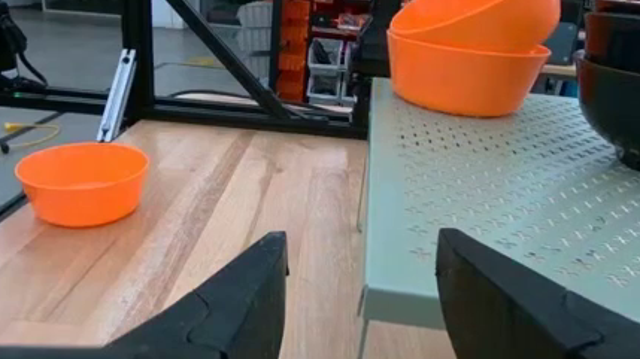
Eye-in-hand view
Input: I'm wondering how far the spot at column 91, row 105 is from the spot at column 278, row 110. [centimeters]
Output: 31.4 cm.
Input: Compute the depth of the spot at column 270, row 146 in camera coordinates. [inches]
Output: 28.2 in.
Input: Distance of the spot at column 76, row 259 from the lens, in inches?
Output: 16.2 in.
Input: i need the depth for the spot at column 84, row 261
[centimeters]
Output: 41.1 cm.
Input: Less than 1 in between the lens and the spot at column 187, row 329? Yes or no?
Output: No.
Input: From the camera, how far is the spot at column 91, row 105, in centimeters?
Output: 79.1 cm.
